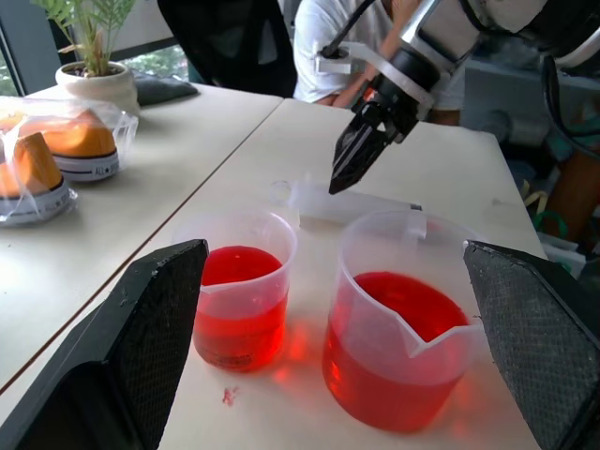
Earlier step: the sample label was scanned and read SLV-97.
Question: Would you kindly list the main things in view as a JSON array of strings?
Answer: ["two plastic beakers", "red liquid", "black gripper fingers", "robot arm", "clear tube-shaped object", "potted plant", "orange and white items in clear plastic", "black chair", "person", "table"]

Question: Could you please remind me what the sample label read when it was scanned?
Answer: SLV-97

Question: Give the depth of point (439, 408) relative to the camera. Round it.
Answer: about 0.22 m

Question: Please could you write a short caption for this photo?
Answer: Two beakers of red liquid before a robot gripper

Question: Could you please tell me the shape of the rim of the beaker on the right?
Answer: Round, with a pointed pouring spout

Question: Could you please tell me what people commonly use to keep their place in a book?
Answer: A bookmark

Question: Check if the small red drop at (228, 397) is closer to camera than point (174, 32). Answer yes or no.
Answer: yes

